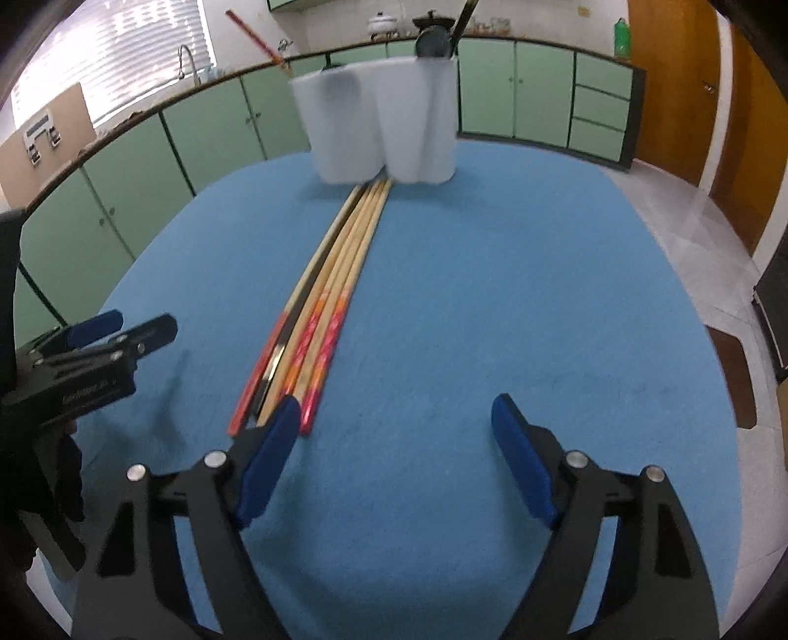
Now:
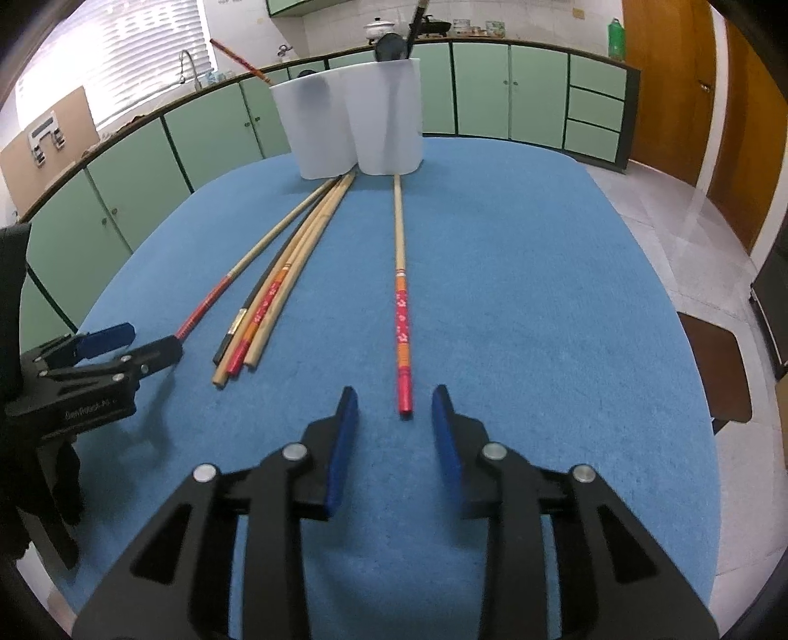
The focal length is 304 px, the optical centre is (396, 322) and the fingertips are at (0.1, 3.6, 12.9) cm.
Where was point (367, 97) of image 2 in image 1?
[403, 96]
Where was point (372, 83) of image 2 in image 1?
[410, 81]
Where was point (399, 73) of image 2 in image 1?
[440, 71]
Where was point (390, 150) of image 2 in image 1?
[426, 156]
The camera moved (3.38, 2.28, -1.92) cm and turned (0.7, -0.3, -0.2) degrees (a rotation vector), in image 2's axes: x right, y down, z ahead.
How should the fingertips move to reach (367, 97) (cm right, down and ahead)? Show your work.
Match in image 1: (403, 96)
Lens distortion: too large to triangulate
Estimated depth: about 22.0 cm
Right of the camera: about -2.7 cm
Down from the camera: about -20.7 cm
Offset = (right, down, depth) - fingertips = (-2.7, -20.7, 22.0) - (0.1, 3.6, 12.9) = (-2.8, -24.3, 9.1) cm
Would the fingertips close on that exact spot? no
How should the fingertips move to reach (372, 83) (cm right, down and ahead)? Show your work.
Match in image 1: (410, 81)
Lens distortion: too large to triangulate
Estimated depth: about 20.6 cm
Right of the camera: about -2.1 cm
Down from the camera: about -21.2 cm
Offset = (right, down, depth) - fingertips = (-2.1, -21.2, 20.6) - (0.1, 3.6, 12.9) = (-2.2, -24.8, 7.7) cm
Would the fingertips close on that exact spot? no
